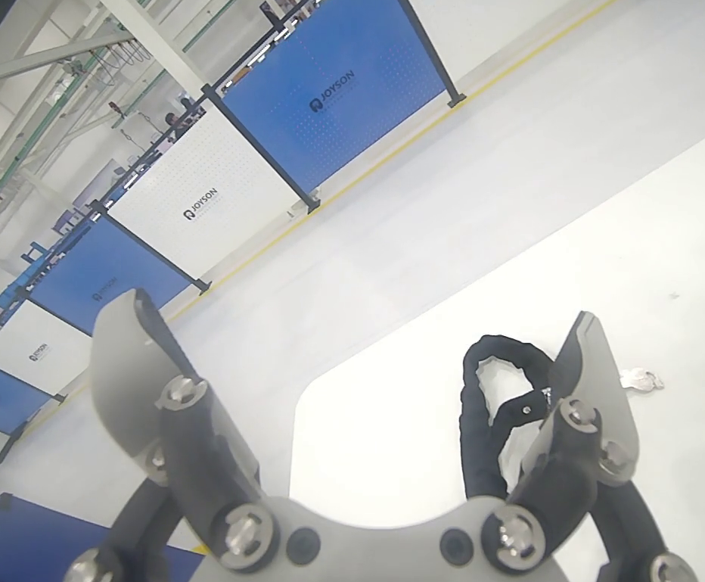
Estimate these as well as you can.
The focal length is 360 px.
Estimate how far from the lens point (236, 496) is. Round it. Tell me briefly.
Point (236, 496) sits about 7 centimeters away.
What's the depth to point (476, 516)? Round it. Tell me briefly.
About 6 centimeters.
Which one is closer up, point (377, 205) or point (570, 465)? Tell me briefly.
Closer: point (570, 465)
I want to know how far point (650, 468) is from the camera. Round it. Tell me briefly.
Estimated at 26 centimeters.
How much more distant from the viewpoint is point (115, 190) than point (458, 384)? Round it. Tell me briefly.
The gap is 267 centimeters.
